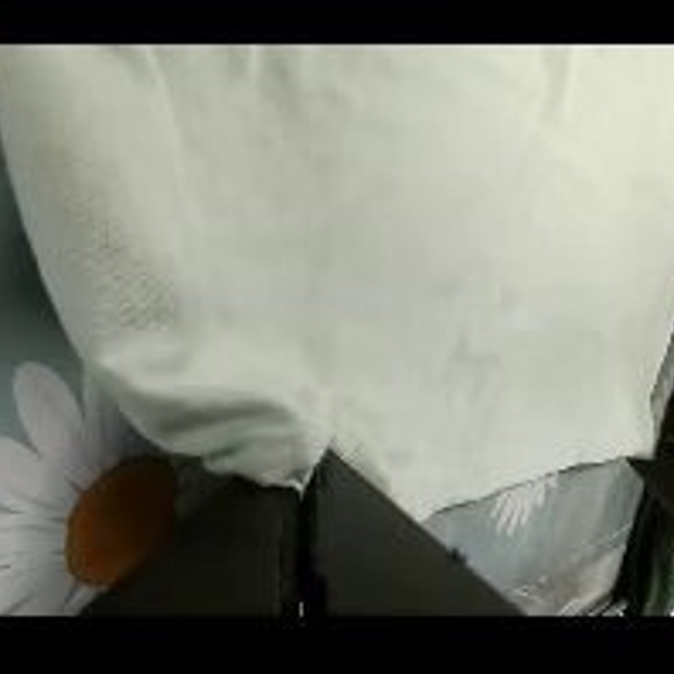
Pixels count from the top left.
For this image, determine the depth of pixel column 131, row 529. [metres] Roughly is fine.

0.22 m from the camera.

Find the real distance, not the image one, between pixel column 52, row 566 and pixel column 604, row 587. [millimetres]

I get 601 mm.

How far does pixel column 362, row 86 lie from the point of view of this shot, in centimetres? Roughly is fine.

Roughly 24 cm from the viewpoint.

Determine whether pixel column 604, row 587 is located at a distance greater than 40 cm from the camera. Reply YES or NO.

YES.

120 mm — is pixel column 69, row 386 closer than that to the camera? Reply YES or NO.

NO.

